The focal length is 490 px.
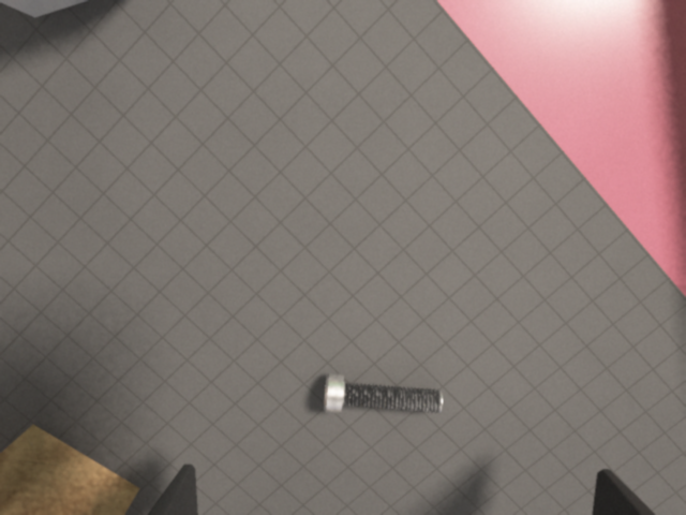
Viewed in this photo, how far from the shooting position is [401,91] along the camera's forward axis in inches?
4.36

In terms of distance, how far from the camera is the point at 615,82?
11.1 centimetres

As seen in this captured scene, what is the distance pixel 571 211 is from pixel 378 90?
0.054 metres

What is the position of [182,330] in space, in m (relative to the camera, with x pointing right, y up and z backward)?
(-0.040, -0.018, -0.123)

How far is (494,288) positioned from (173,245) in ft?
0.258

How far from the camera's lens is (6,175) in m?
0.114

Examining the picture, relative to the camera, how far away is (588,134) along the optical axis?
0.113 metres

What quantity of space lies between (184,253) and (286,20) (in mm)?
58

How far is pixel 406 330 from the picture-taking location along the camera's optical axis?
0.403 ft

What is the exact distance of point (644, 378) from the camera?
12.6cm

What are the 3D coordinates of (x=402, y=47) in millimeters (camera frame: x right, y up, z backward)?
(13, 46, -109)

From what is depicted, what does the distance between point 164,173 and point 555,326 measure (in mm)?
102

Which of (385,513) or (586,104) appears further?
(385,513)

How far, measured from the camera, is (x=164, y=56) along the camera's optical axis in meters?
0.109

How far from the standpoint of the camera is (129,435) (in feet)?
0.422

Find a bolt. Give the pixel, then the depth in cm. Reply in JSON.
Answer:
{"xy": [378, 396], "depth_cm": 11.9}

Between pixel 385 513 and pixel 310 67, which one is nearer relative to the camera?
pixel 310 67
